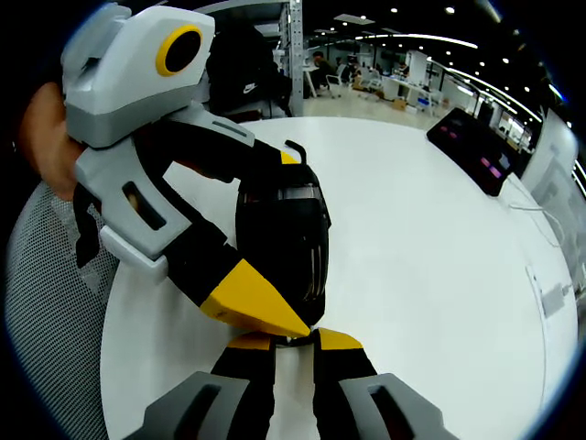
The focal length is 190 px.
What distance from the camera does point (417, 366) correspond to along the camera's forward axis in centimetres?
10.0

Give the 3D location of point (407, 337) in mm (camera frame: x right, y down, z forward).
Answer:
(87, 80, 115)

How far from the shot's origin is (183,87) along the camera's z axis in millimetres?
74

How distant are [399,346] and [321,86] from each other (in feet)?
14.175

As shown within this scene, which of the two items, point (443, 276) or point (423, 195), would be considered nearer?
point (443, 276)

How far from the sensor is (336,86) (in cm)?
318.0

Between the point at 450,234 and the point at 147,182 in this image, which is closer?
the point at 147,182

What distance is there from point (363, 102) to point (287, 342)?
397.0 cm

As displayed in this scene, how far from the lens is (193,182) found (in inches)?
9.73

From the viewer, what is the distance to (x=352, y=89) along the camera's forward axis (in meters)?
3.262

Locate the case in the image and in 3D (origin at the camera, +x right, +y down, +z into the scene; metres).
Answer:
(283, 229), at (-0.005, -0.002, 0.085)

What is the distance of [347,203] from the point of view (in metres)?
0.198

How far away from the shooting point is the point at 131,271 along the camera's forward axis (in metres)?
0.156

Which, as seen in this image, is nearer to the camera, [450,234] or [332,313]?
[332,313]

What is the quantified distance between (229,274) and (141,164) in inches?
2.68

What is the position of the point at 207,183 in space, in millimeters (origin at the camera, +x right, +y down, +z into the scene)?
(-121, -70, 243)

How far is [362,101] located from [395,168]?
3.791 m

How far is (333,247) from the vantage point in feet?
0.549
